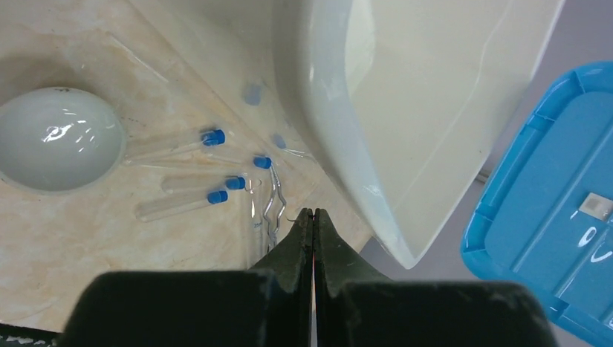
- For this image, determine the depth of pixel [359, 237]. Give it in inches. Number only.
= 28.8
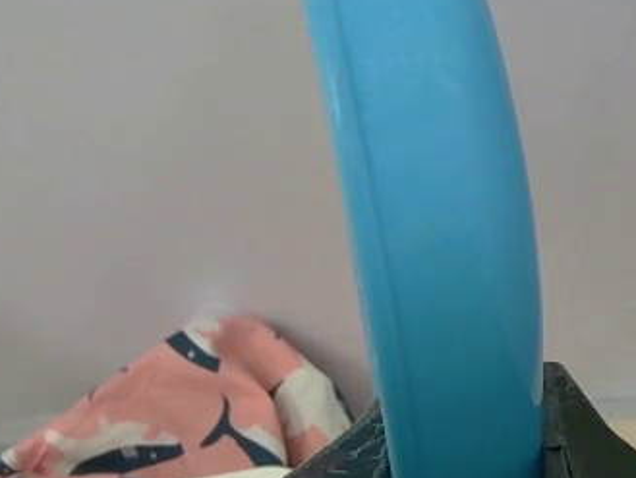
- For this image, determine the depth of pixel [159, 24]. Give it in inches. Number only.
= 21.7
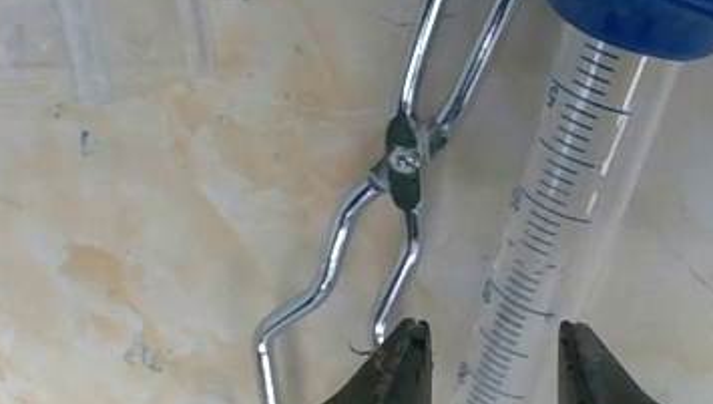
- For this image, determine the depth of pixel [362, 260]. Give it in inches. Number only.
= 7.7
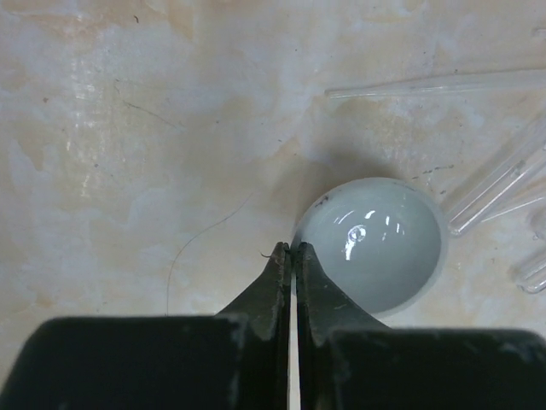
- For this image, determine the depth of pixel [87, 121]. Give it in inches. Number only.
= 5.6
